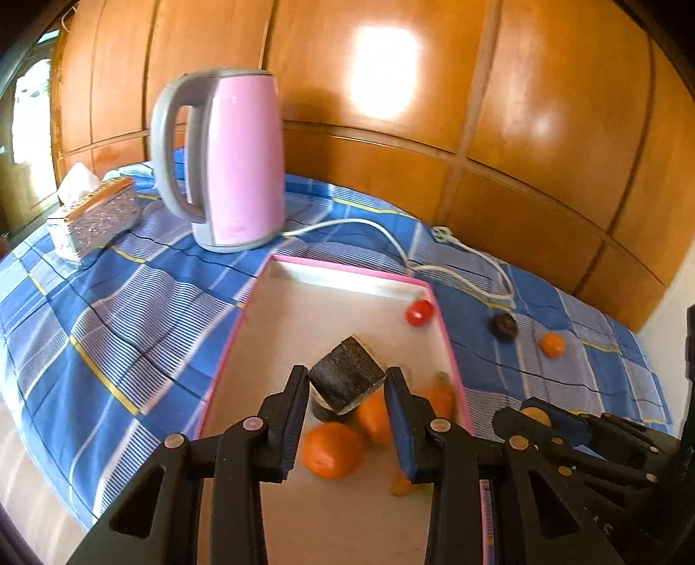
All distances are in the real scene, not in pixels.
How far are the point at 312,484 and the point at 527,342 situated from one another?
0.32 metres

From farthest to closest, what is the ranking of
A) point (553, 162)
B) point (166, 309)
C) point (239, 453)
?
point (553, 162), point (166, 309), point (239, 453)

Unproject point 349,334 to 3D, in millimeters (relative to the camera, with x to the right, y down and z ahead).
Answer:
(3, 30, 256)

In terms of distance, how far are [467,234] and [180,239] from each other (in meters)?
0.49

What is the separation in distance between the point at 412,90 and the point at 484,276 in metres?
0.33

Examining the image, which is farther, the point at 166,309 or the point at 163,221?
the point at 163,221

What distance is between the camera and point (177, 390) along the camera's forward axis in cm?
17.8

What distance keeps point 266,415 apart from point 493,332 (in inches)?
12.00

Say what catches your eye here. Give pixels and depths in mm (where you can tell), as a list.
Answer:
- pink electric kettle (225, 161): 249 mm
- dark round fruit (504, 326): 289 mm
- small orange (552, 344): 279 mm
- dark wedge-shaped fruit slice (348, 376): 100 mm
- pink-rimmed white tray (303, 300): 279 mm
- glittery tissue box (94, 217)

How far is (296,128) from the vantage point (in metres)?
0.41

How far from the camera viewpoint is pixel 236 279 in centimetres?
29.0

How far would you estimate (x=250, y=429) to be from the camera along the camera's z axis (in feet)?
0.24

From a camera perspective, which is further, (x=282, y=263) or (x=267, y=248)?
(x=267, y=248)

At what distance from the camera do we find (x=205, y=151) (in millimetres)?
232

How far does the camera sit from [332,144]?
1.366ft

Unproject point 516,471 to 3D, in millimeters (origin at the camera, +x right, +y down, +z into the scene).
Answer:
(46, 46, 51)

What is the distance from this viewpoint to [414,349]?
0.26 metres

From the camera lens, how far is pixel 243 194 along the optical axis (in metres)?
0.29
